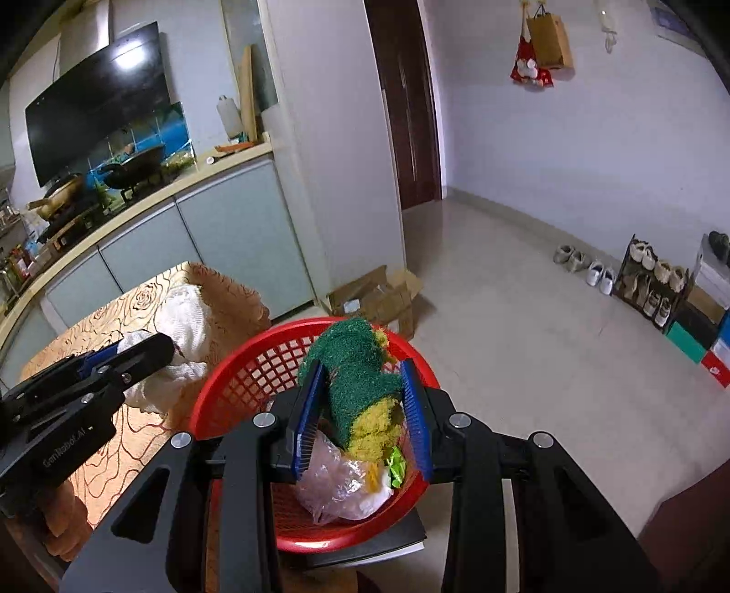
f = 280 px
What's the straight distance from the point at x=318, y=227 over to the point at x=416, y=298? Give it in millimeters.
About 624 mm.
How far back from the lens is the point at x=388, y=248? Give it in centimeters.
About 103.1 cm.
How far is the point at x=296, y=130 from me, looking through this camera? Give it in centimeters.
About 64.7 cm.
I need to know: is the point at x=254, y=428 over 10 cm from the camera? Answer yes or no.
No.
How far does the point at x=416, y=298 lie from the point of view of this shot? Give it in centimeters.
About 128.4 cm.
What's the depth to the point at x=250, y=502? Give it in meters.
About 0.045 m.
